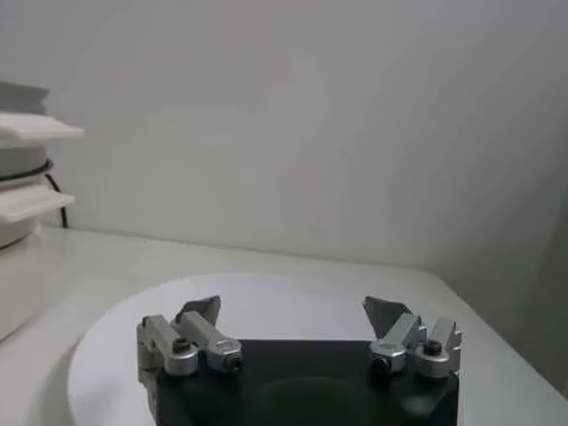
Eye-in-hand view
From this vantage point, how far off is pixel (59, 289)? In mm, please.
Roughly 429 mm.

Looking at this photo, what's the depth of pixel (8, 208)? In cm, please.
Roughly 26.8 cm.

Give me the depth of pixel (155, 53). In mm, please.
Roughly 572 mm.

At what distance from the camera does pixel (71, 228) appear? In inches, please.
Roughly 24.7 in.

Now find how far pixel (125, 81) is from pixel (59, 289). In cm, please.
Roughly 33.1 cm.

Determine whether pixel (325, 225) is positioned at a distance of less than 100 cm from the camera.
Yes.

